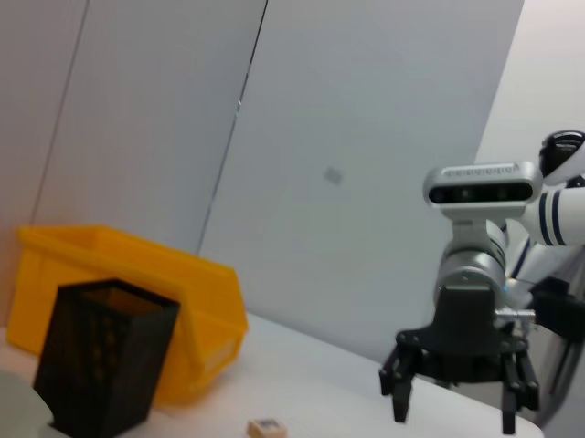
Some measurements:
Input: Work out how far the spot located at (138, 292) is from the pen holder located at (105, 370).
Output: about 9.1 cm
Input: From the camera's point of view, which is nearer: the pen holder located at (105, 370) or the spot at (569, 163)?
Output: the pen holder located at (105, 370)
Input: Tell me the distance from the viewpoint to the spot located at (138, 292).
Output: about 50.8 cm
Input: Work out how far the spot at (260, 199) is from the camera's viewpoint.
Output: about 97.6 cm
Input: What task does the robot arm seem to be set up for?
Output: Picking and placing tabletop objects
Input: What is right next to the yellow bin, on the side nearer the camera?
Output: A black open-topped container
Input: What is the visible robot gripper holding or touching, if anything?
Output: The gripper is open and doesn't appear to be holding or touching anything.
